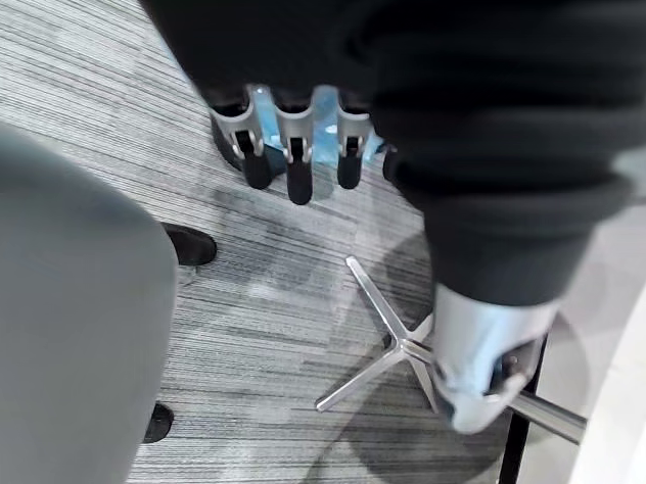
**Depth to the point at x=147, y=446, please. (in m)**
0.534

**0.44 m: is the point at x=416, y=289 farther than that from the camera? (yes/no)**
yes

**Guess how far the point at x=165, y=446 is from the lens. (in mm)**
542

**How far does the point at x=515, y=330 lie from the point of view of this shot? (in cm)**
5.9

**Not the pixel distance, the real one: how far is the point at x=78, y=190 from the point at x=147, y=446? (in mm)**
596

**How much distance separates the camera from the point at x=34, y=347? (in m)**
0.101

